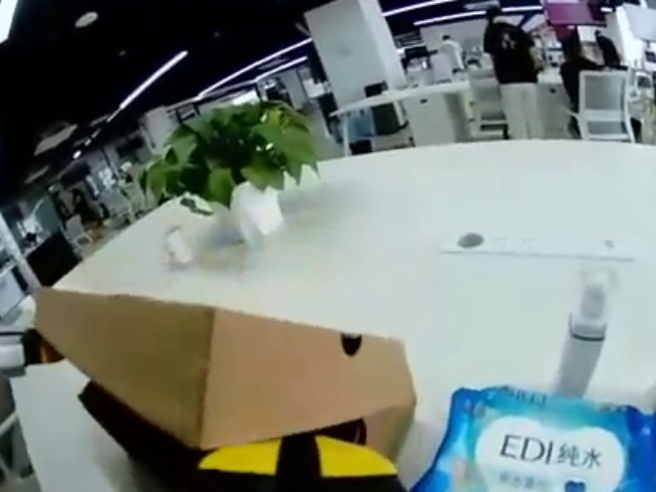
depth from camera for point (452, 44)
Give it in cm. 484.0
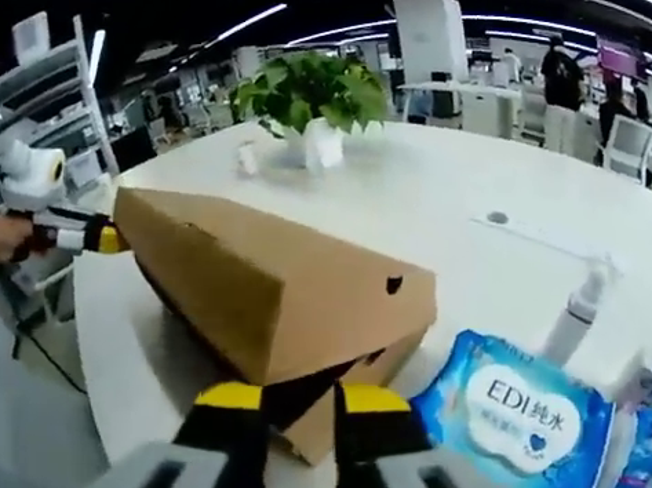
depth from camera for point (196, 109)
Give it in cm. 537.0
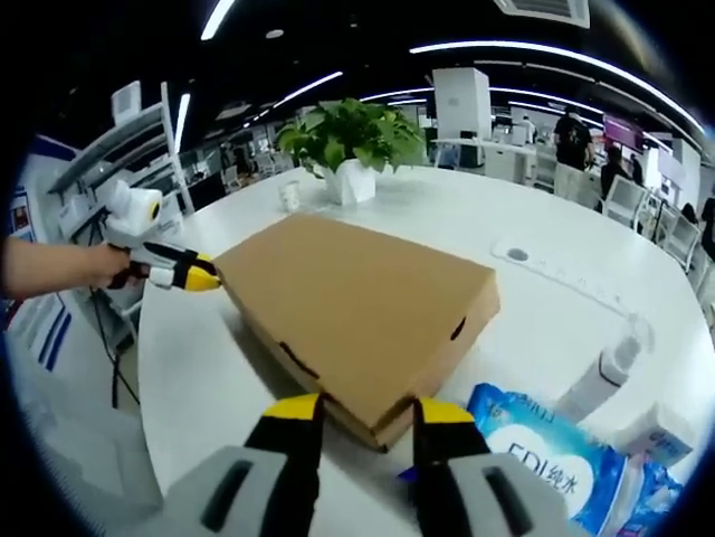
depth from camera for point (453, 337)
Give it in cm. 12.7
